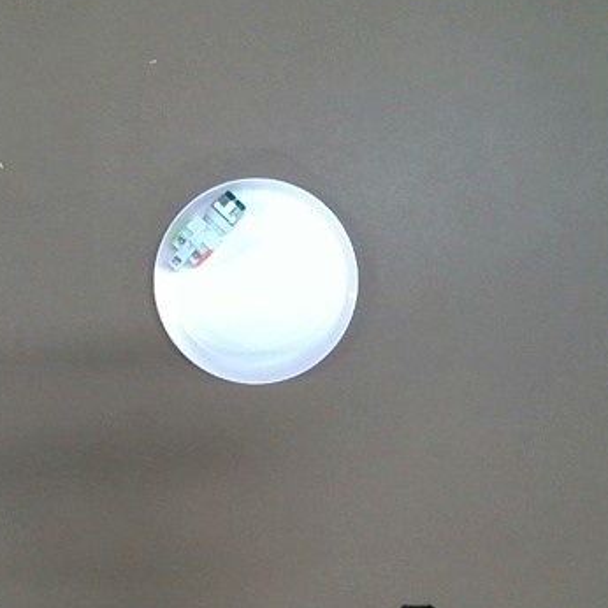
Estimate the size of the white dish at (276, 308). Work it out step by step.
Real size: about 18.6 cm
Edges: (153, 281), (359, 281)
Apparent size = 359 - 153 = 206 px
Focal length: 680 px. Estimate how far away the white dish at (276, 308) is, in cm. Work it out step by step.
Depth = focal length * real size / apparent size = 680 * 18.6 / 206 = 61.4 cm
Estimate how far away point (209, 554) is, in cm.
67.7
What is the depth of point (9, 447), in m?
0.667
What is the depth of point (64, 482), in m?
0.671
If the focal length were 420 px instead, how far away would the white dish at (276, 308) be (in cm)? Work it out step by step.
Depth = focal length * real size / apparent size = 420 * 18.6 / 206 = 37.9 cm
